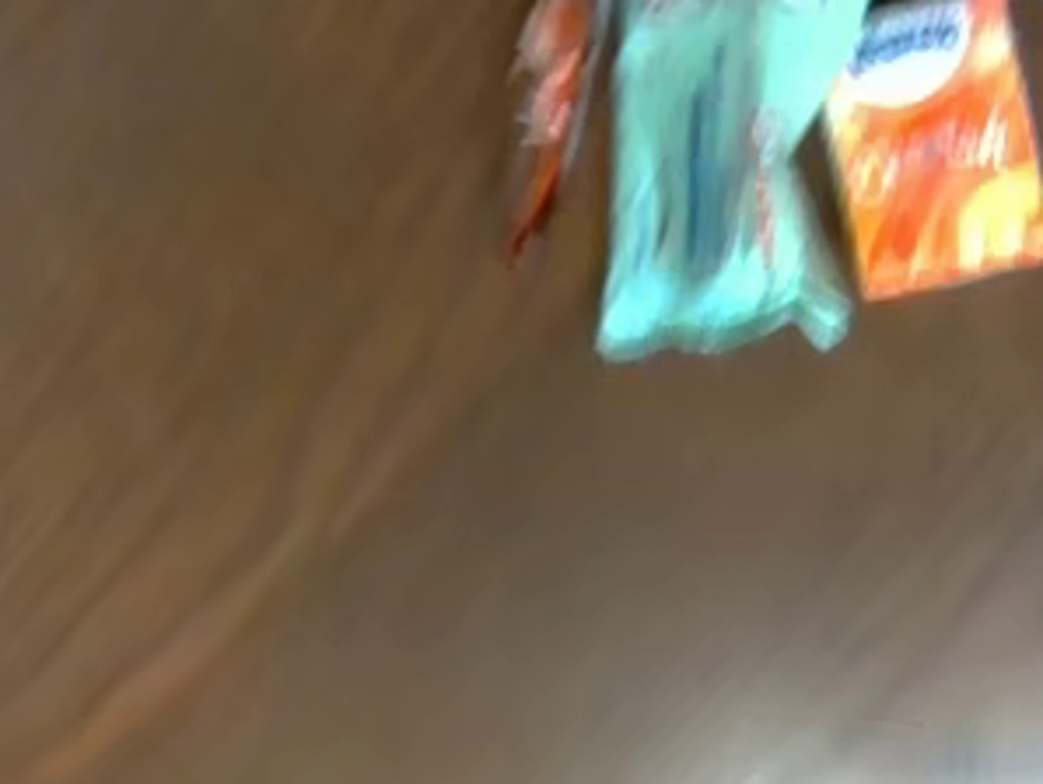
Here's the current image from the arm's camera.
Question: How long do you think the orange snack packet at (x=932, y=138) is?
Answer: The estimated length of the orange snack packet at (x=932, y=138) is 0.076 metres.

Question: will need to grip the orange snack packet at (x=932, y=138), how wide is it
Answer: For the orange snack packet at (x=932, y=138), the width is 0.054 metres.

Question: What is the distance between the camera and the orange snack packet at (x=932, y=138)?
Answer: From the viewpoint of this photo, the orange snack packet at (x=932, y=138) is 0.310 metres away.

